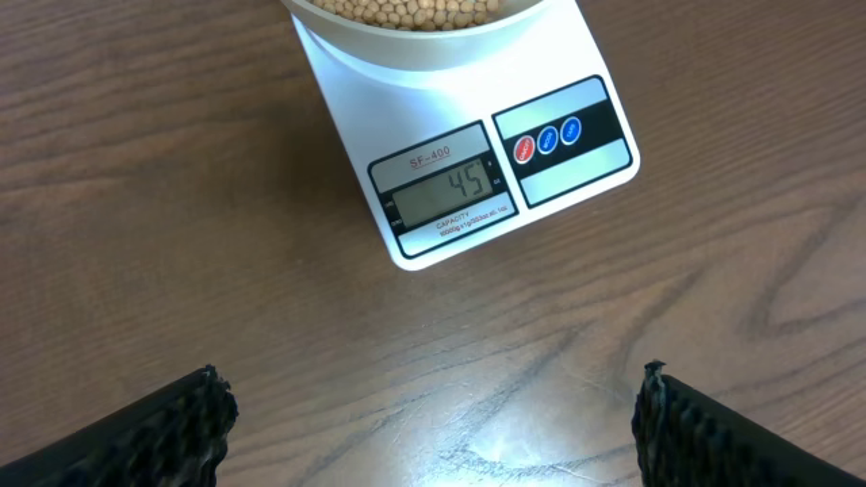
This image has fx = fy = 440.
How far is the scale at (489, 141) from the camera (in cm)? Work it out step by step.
Actual size ≈ 14.9 cm
Edges: (345, 149), (594, 46)
Apparent size = √((594 − 345)² + (149 − 46)²) = 269 px
Depth = focal length × actual size / apparent size = 440 × 14.9 / 269 = 24.4 cm
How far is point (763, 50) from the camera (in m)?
0.27
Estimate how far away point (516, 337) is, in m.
0.25
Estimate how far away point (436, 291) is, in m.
0.25
